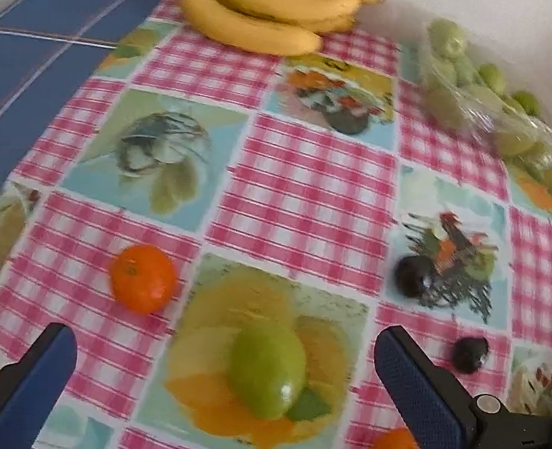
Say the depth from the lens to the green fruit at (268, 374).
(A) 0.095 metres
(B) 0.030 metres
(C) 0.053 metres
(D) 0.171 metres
(D) 0.171 metres
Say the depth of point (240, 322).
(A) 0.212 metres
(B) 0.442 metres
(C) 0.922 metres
(A) 0.212 metres
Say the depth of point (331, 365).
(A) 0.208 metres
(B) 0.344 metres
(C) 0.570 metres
(A) 0.208 metres
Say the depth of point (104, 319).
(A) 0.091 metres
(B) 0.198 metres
(B) 0.198 metres
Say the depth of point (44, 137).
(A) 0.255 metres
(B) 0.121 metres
(A) 0.255 metres
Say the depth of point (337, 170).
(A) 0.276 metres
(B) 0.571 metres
(A) 0.276 metres
